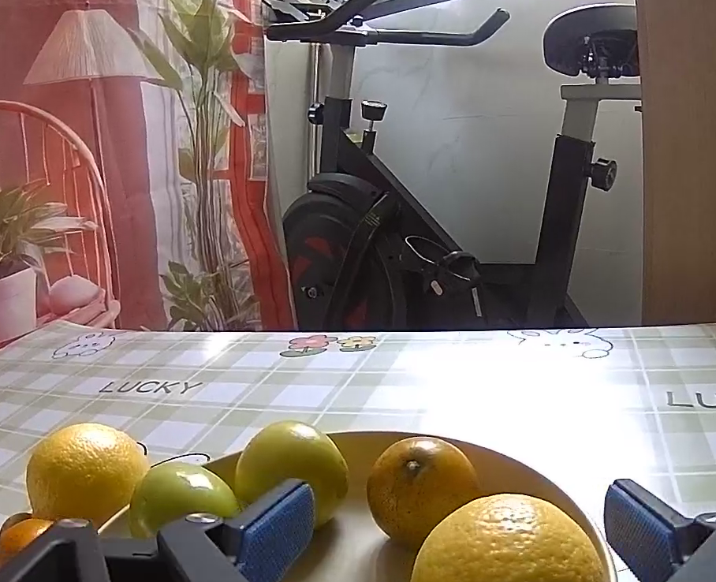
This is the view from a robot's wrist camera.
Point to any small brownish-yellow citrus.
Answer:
(423, 490)
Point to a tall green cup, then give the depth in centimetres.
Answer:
Not in frame
